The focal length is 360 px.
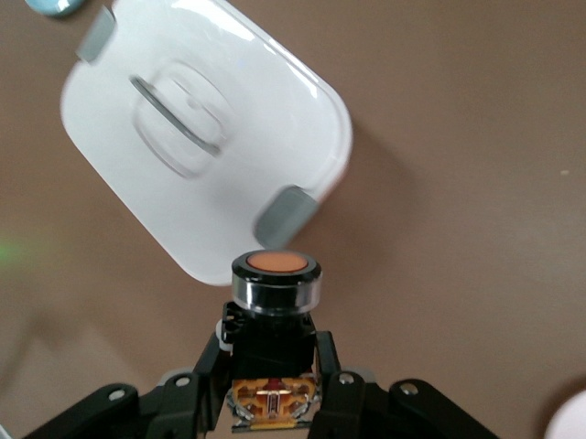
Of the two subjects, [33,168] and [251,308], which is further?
[33,168]

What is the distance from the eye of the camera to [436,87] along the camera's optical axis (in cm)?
43.3

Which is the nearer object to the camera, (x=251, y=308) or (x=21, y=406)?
(x=251, y=308)

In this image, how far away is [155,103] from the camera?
0.382 metres

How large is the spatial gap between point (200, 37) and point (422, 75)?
0.267m

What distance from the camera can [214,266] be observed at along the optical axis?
36.1 cm

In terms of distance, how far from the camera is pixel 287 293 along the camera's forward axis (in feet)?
0.404

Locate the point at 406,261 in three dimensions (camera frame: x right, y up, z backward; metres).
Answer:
(0.141, -0.051, -0.445)

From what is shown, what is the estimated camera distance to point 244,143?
35.1 centimetres

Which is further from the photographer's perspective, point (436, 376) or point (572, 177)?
point (436, 376)

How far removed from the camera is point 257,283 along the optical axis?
124mm

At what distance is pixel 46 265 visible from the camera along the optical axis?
0.654 metres

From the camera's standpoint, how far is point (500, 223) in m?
0.411

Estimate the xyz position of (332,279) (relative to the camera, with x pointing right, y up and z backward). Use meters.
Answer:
(0.050, -0.078, -0.476)

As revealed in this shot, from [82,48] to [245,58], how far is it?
0.705 ft

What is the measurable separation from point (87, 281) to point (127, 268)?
9.5cm

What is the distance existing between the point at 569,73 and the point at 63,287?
0.818 metres

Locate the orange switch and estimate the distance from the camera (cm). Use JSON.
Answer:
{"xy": [275, 283], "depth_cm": 12.3}
